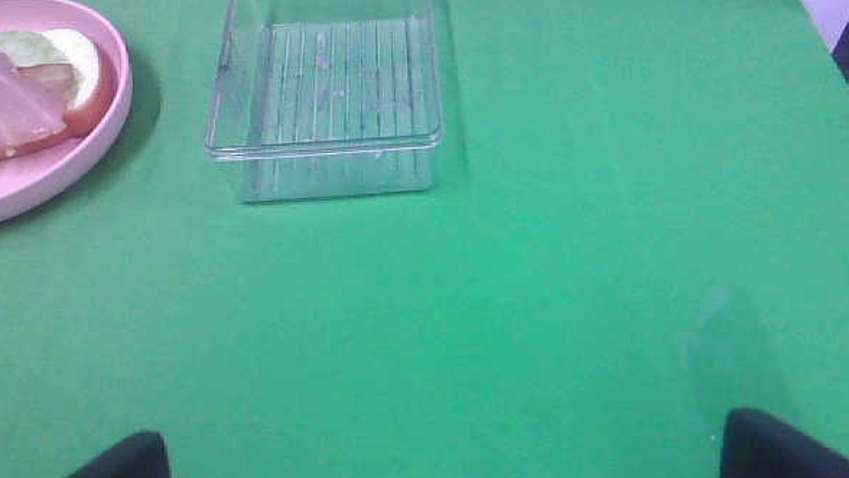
Q: Determine whether the plate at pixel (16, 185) is within 0.2 m of the end-effector fingertips. Yes or no?
A: No
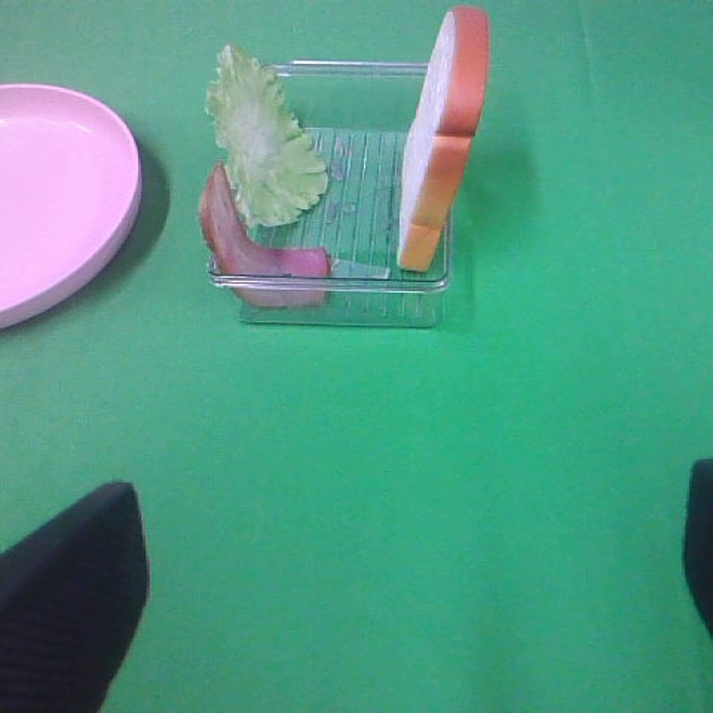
Q: Determine whether the slice at pixel (441, 132) is within 0.5 m of the end-effector fingertips. Yes or no?
A: Yes
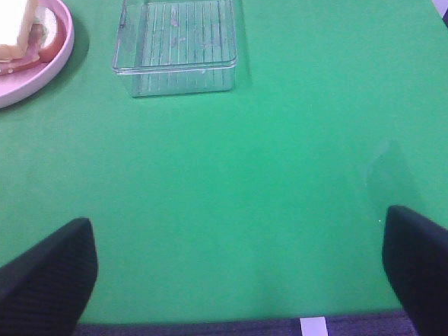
Q: Determine whether the plate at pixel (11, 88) is within 0.2 m of the end-effector fingertips. Yes or no?
A: No
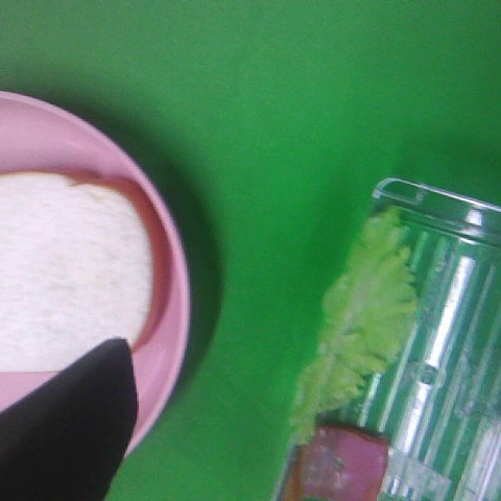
Q: Determine whether the plate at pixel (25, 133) is within 0.1 m of the end-effector fingertips. Yes or no?
A: No
